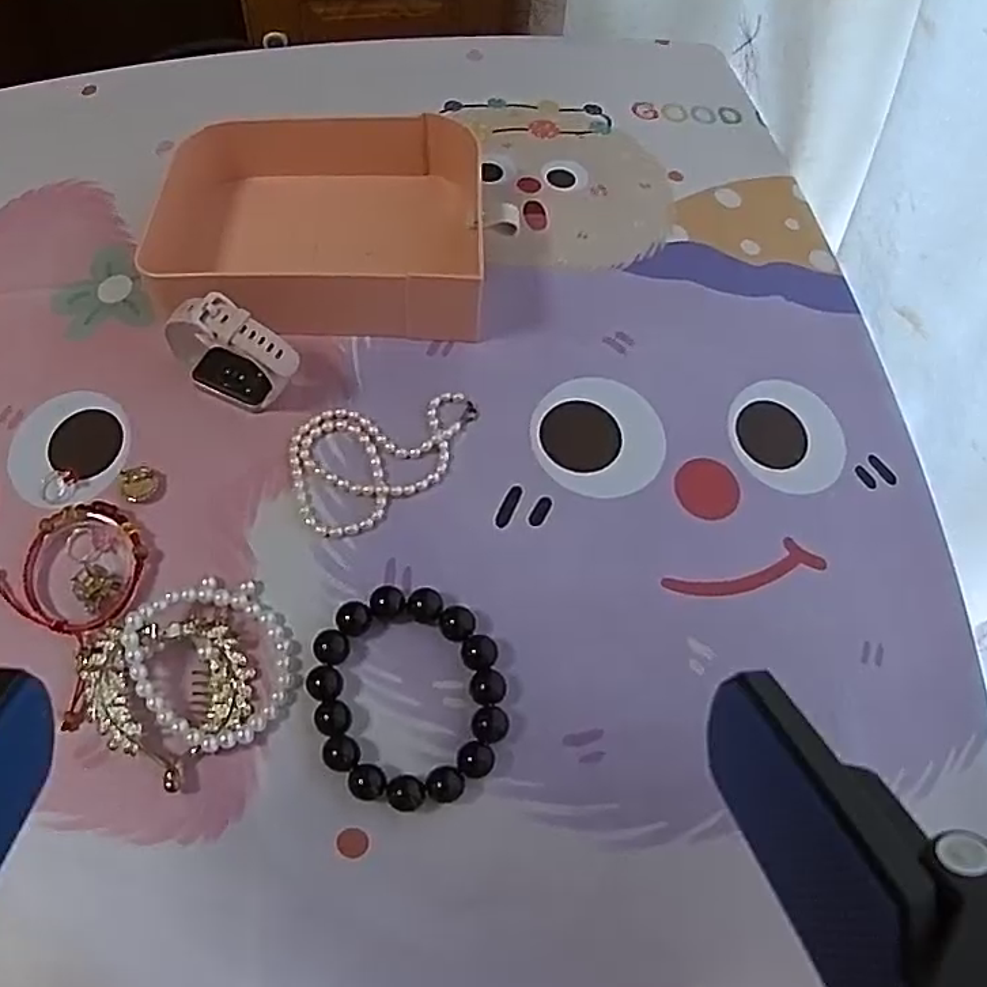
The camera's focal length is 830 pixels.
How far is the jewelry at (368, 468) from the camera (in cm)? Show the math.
Physical size ≈ 7.5 cm
Endpoints: (293, 480), (451, 456)
Size in pixels = √((451 − 293)² + (480 − 456)²) = 160 px
Depth = focal length × physical size / size in pixels = 830 × 7.5 / 160 = 38.9 cm
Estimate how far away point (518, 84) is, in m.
0.546
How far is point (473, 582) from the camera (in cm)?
35.9
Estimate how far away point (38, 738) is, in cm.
10.8
